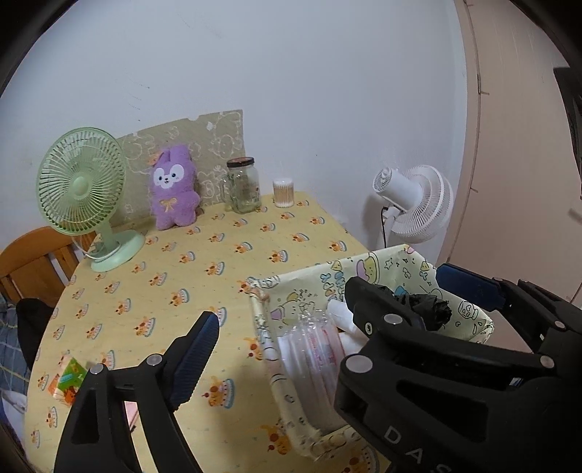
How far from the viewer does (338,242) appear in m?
0.44

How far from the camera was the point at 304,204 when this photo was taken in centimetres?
61.6

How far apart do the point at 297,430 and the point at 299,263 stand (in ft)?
1.00

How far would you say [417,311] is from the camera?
0.602ft

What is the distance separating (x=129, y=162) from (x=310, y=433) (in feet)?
2.37

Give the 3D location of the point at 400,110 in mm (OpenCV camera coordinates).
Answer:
(409, -552, 657)

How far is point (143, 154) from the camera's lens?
0.49 meters

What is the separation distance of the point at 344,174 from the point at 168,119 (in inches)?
23.69

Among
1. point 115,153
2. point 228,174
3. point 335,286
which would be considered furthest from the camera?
point 228,174

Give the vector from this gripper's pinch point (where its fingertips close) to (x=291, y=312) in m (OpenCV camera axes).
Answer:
(-0.001, 0.027, 0.103)

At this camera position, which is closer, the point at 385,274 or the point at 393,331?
the point at 393,331

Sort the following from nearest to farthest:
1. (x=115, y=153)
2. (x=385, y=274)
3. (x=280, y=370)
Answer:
(x=280, y=370) < (x=385, y=274) < (x=115, y=153)

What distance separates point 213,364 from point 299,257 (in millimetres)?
241

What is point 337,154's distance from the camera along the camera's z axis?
0.69 metres

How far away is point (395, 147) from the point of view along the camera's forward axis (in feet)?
2.43

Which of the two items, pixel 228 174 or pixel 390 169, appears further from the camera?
pixel 390 169

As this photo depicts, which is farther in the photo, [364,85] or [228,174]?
[364,85]

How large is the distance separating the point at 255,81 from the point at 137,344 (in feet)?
2.20

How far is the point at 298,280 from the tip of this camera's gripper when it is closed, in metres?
0.09

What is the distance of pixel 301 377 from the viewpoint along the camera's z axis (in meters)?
0.16

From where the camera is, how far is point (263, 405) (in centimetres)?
19.3

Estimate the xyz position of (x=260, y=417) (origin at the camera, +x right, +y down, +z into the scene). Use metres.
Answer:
(-0.033, 0.164, 0.182)

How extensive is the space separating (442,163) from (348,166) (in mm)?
565

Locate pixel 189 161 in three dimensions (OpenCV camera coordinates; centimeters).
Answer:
(-27.5, -24.6, 51.3)

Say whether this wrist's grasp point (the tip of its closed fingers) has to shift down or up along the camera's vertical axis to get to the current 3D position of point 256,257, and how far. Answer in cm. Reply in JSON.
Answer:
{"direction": "up", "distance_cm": 2.9}

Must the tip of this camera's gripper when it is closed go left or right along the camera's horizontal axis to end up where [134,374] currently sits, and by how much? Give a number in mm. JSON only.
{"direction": "left", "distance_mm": 60}

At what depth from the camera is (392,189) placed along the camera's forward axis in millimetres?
621
